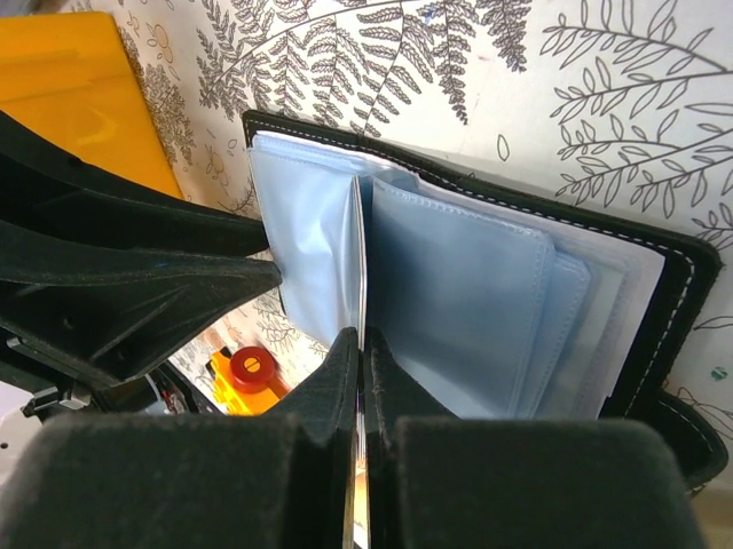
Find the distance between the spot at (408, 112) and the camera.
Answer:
5.0 in
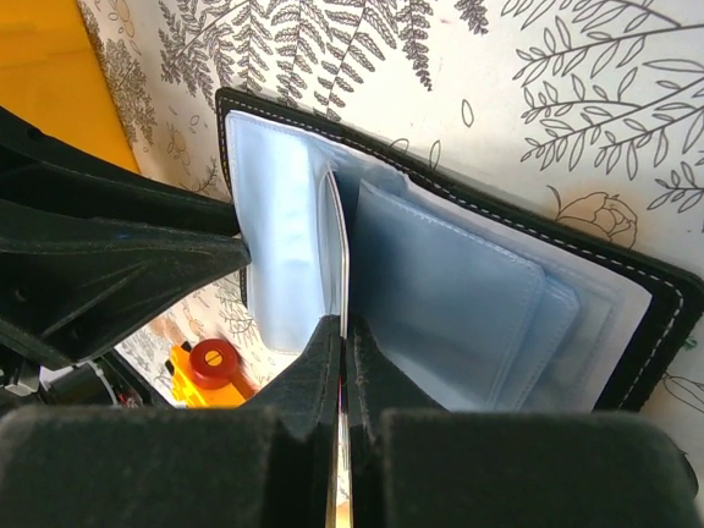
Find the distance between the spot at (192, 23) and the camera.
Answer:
7.0 in
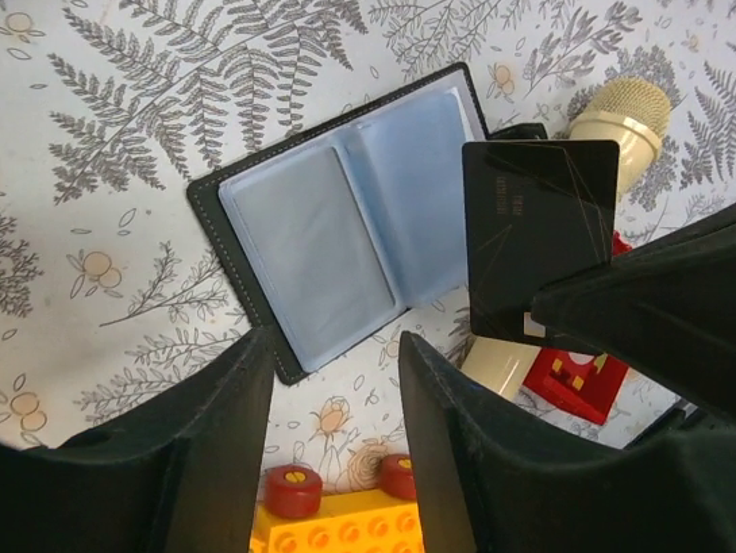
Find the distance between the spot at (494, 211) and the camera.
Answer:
8.1 in
